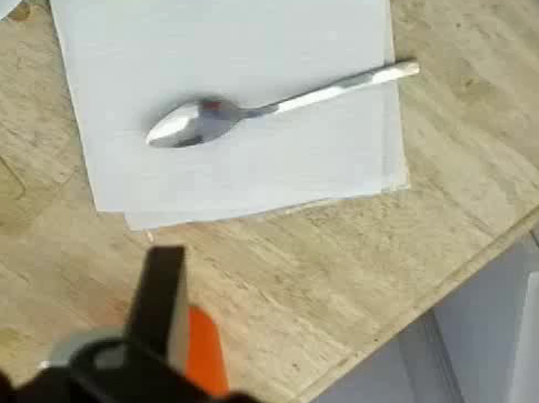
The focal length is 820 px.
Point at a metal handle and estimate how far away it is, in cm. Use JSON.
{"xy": [373, 77], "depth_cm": 43.2}
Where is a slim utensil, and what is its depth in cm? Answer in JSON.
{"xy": [200, 119], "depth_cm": 43.6}
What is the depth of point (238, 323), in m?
0.535
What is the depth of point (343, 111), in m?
0.446
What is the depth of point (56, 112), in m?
0.444
